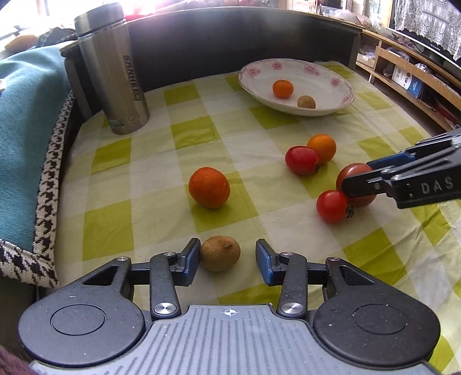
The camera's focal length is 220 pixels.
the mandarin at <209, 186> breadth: 1.4 inches
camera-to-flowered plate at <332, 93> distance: 11.7 inches
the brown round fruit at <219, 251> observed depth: 5.4 inches
